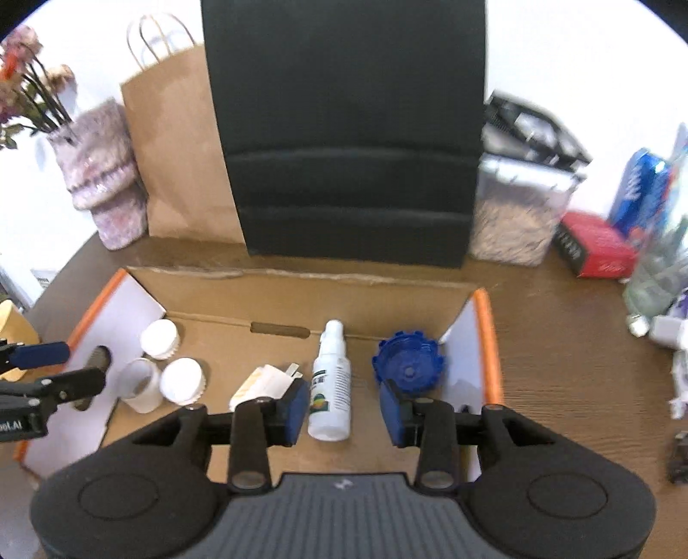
the red box seen at column 596, row 252 camera distance:
27.7 cm.
depth of the small white-and-yellow packet seen at column 262, row 383:
20.8 cm.
shallower of point column 341, row 368 and point column 363, row 354:
Point column 341, row 368.
camera-to-point column 456, row 135 distance:
23.1 cm.
depth margin point column 594, row 142 over the blue toothed cap seen at column 409, row 366:
3.5 cm.
the open cardboard box seen at column 301, row 284 z distance from camera:
24.5 cm.
depth diff point column 209, row 116 - point column 455, row 321:
4.8 cm.
3D dist the red box seen at column 596, row 252 to the small white-and-yellow packet seen at column 262, row 383:
36.7 cm.
